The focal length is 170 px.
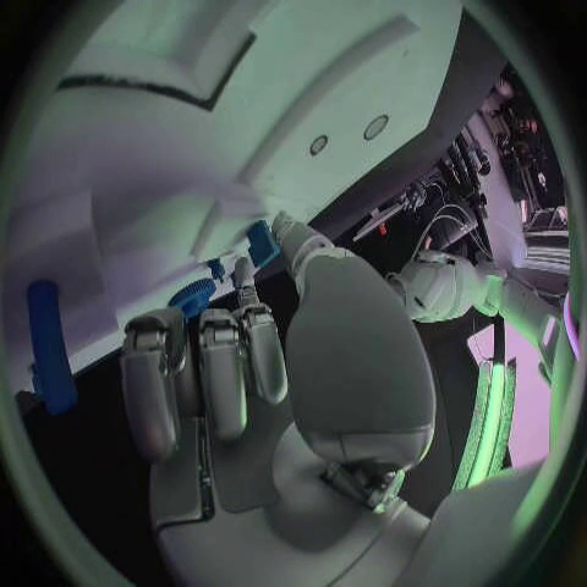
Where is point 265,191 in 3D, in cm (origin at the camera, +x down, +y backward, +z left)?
(-5.4, -10.0, 1.5)

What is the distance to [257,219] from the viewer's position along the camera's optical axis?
0.128 m

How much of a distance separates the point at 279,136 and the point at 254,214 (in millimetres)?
59

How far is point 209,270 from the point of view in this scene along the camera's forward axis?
0.168 metres

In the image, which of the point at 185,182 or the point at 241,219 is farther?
the point at 241,219

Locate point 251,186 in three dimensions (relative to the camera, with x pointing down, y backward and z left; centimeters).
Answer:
(-5.0, -8.7, 2.2)

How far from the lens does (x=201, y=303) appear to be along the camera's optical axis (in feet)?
0.601

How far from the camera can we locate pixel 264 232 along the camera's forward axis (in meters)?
0.126

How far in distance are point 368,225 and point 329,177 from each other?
1.412 meters

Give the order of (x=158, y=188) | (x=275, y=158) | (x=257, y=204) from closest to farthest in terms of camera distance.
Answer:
(x=158, y=188)
(x=275, y=158)
(x=257, y=204)

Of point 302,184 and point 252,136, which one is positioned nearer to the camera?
point 252,136

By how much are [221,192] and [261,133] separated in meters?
0.035

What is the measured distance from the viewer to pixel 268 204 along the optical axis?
120 millimetres

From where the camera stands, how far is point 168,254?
9.3 centimetres

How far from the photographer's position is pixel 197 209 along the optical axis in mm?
81

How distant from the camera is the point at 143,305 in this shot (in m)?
0.120

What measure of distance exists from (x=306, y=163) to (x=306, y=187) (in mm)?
34

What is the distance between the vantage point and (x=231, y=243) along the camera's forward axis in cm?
13.6

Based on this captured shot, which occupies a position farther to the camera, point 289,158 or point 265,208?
point 265,208

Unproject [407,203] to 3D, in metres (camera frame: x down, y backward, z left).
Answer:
(-0.597, -1.079, -0.987)

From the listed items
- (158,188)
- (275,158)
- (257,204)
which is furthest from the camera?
(257,204)

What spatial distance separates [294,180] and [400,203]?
1491 millimetres
